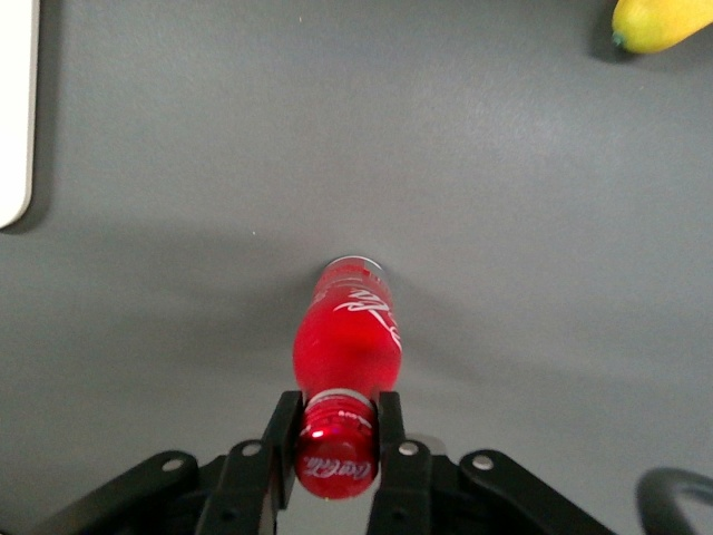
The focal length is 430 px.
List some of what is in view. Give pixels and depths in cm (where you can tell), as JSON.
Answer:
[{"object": "bottle", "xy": [347, 340], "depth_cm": 16.6}, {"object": "tray", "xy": [13, 113]}]

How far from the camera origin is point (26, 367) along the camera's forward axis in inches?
12.63

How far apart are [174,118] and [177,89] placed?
0.019m

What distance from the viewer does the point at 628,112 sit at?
0.292 m

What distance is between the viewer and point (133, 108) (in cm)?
28.3

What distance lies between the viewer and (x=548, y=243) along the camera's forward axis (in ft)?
1.020

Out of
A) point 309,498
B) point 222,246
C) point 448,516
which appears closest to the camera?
point 448,516

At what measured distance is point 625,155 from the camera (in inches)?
11.75

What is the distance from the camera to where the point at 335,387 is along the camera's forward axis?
15.0cm

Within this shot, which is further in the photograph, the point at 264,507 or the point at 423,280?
the point at 423,280

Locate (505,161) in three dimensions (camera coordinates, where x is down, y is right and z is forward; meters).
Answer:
(-0.074, 0.100, 0.297)

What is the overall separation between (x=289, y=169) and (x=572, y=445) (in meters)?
0.311

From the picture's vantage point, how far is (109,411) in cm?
33.1

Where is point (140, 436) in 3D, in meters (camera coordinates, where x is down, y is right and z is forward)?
(0.133, -0.174, 0.336)

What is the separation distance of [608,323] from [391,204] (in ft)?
0.626

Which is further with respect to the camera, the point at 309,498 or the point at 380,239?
the point at 309,498

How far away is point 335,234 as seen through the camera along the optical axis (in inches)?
12.00

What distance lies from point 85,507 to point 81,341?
10.72 inches
